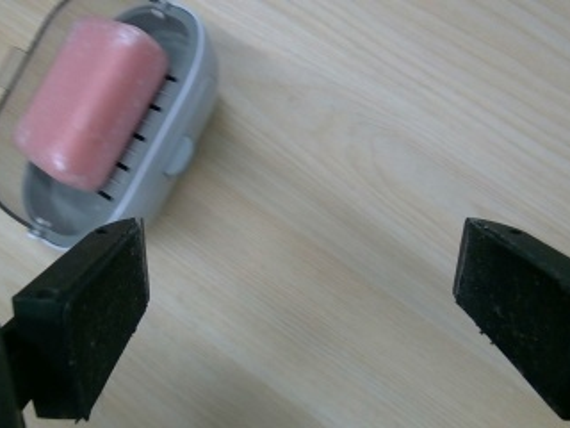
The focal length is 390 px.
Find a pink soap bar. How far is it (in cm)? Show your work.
Location: (102, 82)
Opposite edges: (50, 173), (132, 28)
Apparent span = √((132 - 50)² + (173 - 28)²) = 167 px
Real span ≈ 7.7 cm
Depth = focal length × real span / apparent span = 390 × 7.7 / 167 = 18.0 cm
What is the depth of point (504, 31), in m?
0.223
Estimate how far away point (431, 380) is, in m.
0.214
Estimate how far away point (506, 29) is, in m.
0.223
